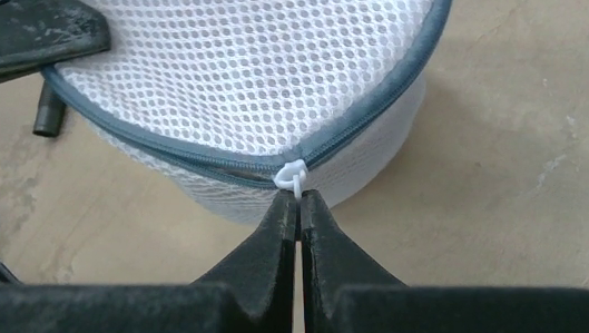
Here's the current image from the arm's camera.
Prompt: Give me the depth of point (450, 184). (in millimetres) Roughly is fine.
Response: 272 millimetres.

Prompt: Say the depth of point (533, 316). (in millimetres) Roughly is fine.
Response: 33 millimetres.

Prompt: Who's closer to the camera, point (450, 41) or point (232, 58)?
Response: Point (232, 58).

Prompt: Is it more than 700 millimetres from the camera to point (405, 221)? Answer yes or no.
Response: No.

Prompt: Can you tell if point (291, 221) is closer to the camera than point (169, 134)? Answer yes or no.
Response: Yes.

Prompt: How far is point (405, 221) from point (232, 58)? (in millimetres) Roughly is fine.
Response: 158 millimetres.

